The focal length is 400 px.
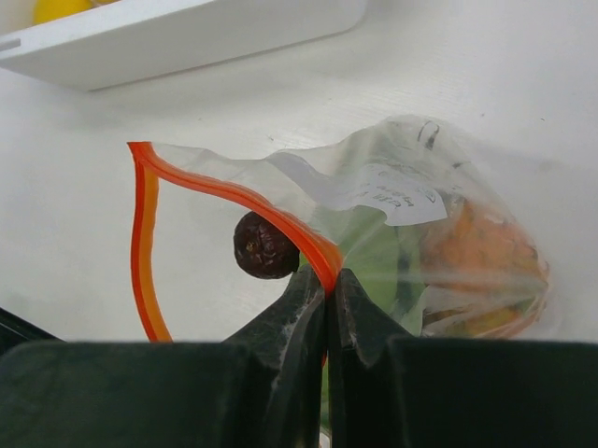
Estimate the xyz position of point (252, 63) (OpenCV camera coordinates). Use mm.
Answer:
(-49, -176, 443)

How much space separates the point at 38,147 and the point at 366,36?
1.421ft

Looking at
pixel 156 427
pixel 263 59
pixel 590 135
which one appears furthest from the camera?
pixel 263 59

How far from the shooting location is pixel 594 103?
32.8 cm

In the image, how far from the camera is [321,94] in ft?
1.36

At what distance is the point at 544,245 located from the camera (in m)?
0.34

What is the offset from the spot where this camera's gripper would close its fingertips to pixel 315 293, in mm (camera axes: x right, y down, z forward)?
(-6, 2, -34)

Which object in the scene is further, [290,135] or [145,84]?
[145,84]

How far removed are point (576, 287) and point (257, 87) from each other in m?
0.37

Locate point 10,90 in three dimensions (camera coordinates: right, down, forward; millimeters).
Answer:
(-380, -178, 562)

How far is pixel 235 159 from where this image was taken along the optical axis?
0.44 metres

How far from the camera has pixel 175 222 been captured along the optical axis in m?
0.47

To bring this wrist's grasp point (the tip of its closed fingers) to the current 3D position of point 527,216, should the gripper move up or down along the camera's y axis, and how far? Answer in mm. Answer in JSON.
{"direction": "up", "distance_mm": 25}

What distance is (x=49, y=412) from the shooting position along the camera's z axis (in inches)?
1.27

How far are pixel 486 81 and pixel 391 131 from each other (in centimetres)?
9.8

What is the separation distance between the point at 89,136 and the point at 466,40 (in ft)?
1.46

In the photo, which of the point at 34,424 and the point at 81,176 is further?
the point at 81,176

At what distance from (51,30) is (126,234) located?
0.711 feet

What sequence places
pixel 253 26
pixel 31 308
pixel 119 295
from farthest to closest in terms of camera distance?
pixel 31 308, pixel 119 295, pixel 253 26

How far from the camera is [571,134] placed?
1.093ft

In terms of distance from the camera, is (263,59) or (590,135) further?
(263,59)

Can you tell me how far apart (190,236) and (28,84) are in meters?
0.32

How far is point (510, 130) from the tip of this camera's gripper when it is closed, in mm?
291

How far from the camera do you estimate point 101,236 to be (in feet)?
1.64

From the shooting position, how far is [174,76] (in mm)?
476

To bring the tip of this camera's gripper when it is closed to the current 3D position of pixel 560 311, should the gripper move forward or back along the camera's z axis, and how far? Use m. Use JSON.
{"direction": "forward", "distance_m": 0.179}

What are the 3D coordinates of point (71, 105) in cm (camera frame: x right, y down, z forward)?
(-28.3, -14.9, 52.5)
